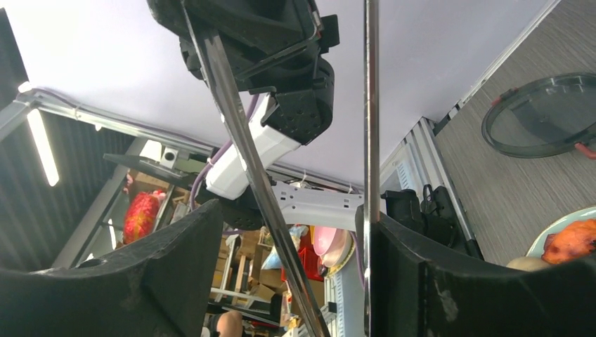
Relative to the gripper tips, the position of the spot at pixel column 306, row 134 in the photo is higher.
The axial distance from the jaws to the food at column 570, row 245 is 7.2 centimetres.
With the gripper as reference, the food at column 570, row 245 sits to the right.
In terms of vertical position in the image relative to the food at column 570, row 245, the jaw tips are further up.
